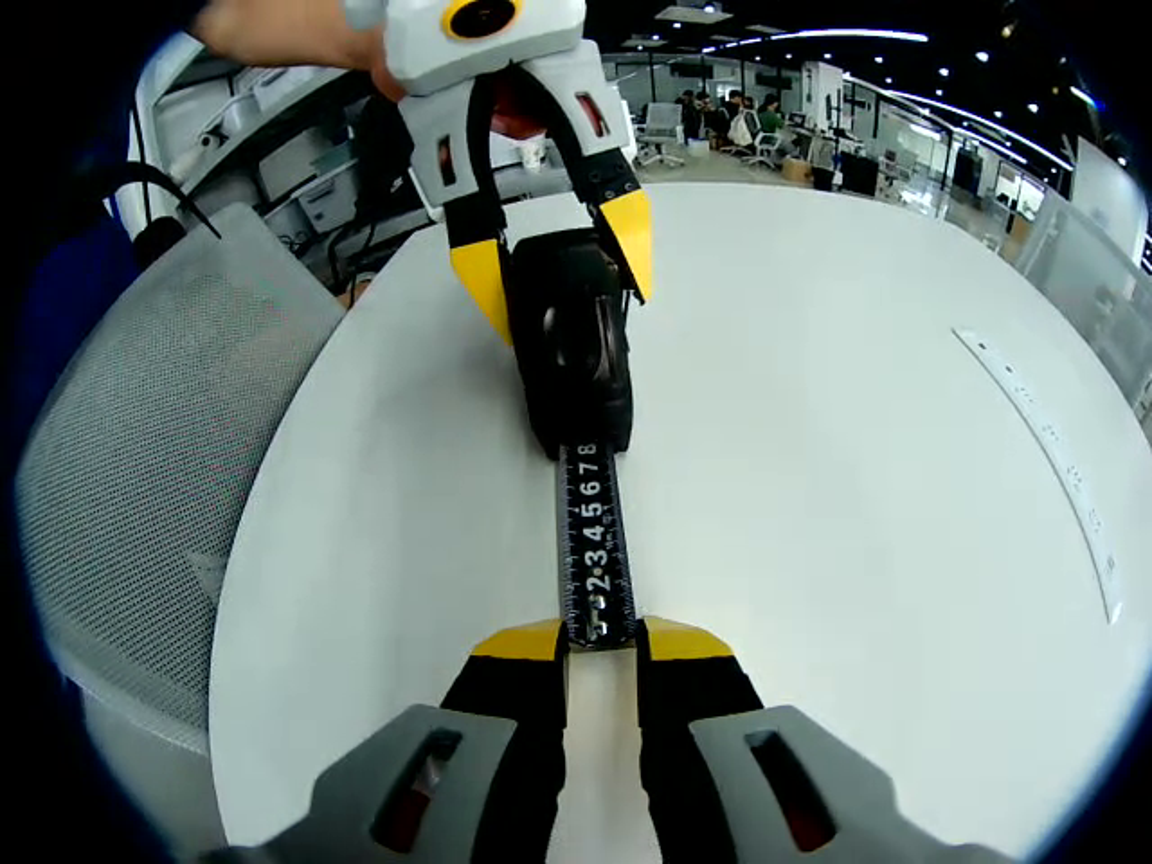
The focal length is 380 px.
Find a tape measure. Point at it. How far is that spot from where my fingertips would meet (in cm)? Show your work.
Where the fingertips would meet: pixel (603, 615), depth ≈ 12.5 cm
Tape measure: pixel (598, 602), depth ≈ 11.3 cm
Ahead = object depth - fingertip depth = 11.3 - 12.5 = -1.2 cm
Right of the fingertips ≈ -0.2 cm
Down from the fingertips ≈ -1.1 cm
Distance = √(ahead² + right² + down²) = √((-1.2)² + (-0.2)² + (-1.1)²) = 1.6 cm
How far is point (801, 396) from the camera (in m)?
0.182
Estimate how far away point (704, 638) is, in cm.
8.9
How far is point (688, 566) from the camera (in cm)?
13.6
